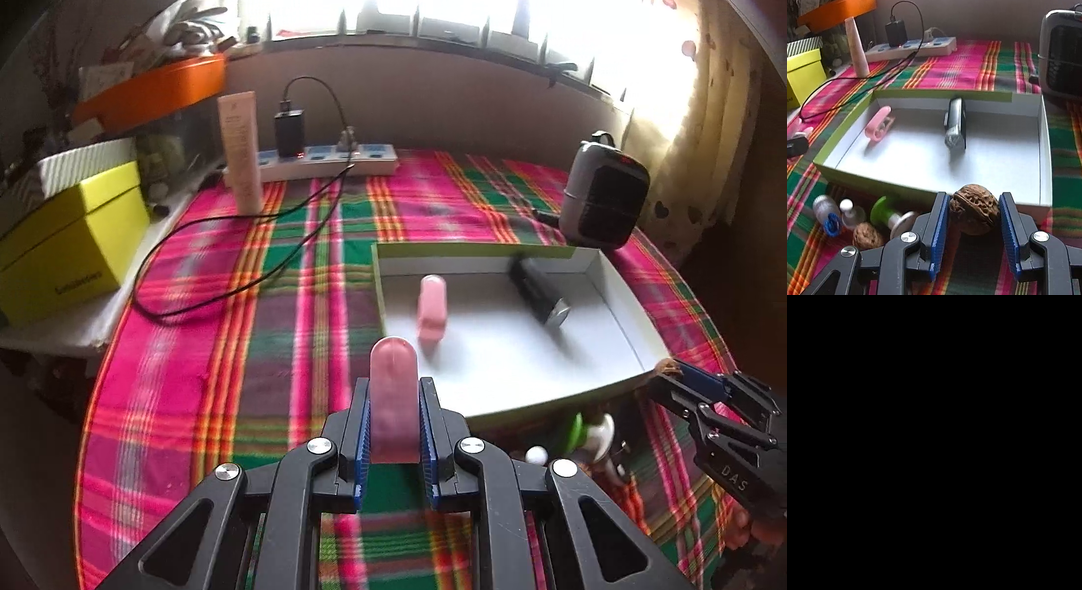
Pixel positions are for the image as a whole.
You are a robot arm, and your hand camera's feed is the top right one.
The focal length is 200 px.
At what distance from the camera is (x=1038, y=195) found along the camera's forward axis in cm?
16.4

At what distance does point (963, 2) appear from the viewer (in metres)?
0.490

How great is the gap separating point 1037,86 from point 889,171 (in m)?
0.255

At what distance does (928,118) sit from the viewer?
0.272 m

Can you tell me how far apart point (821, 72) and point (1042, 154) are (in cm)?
58.8

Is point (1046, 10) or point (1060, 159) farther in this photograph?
point (1046, 10)

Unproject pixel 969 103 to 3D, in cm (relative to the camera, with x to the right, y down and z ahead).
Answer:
(4.4, -5.6, 25.5)

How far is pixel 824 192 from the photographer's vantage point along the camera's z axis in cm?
22.1

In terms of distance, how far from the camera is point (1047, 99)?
25.9cm

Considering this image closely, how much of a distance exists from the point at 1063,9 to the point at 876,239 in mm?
651

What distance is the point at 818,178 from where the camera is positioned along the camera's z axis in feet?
0.788

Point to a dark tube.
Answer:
[956,123]

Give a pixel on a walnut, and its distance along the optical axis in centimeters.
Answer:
[974, 209], 10.5 centimeters

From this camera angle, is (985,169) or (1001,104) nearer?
(985,169)

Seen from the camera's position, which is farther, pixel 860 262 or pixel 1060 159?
pixel 1060 159

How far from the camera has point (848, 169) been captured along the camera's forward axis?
23.6 centimetres

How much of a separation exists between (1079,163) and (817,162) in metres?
0.292

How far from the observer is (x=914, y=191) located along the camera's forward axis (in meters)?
0.160

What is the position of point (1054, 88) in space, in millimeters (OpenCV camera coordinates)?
(166, -85, 243)
